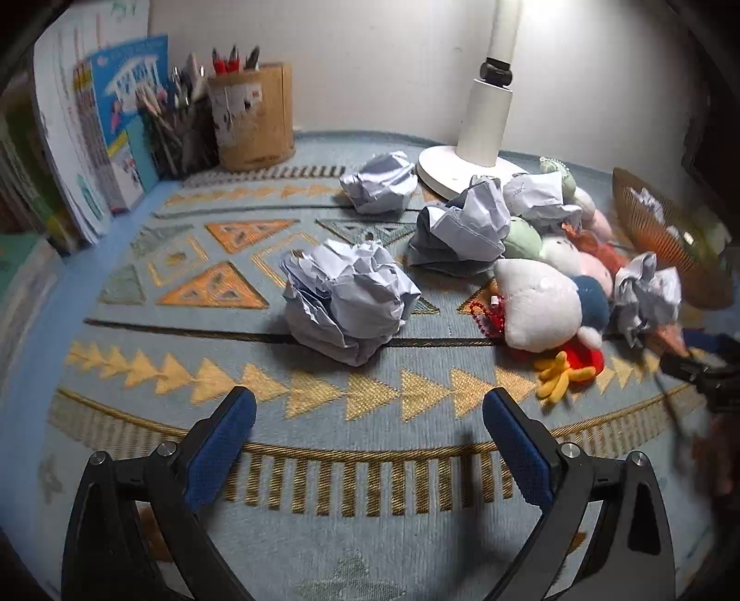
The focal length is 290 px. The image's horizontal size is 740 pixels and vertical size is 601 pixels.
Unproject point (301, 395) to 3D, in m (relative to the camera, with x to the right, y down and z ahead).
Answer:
(-0.031, 0.041, 0.129)

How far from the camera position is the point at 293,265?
0.122 meters

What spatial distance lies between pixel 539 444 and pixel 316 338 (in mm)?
103

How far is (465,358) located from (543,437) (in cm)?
7.7

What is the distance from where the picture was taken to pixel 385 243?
0.201 metres

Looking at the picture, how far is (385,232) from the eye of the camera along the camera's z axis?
8.25 inches

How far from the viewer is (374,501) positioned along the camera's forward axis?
0.330 ft

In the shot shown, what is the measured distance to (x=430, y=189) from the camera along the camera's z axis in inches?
10.08

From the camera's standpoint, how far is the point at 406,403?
13.0 centimetres

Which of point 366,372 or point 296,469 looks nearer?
point 296,469

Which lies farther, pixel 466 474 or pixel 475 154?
pixel 475 154

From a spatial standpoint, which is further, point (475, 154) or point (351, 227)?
point (475, 154)

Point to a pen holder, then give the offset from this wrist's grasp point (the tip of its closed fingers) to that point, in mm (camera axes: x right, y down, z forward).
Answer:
(252, 115), offset (-115, -229, 90)

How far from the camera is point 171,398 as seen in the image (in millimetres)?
119

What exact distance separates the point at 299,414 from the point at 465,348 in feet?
0.311

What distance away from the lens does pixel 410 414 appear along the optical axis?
126 millimetres

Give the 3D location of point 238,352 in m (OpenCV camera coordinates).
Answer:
(-0.069, 0.024, 0.141)

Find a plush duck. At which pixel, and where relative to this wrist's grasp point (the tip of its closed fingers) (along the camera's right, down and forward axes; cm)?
[543, 314], offset (9.3, -3.2, -0.2)

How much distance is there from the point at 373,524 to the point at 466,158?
0.338 meters
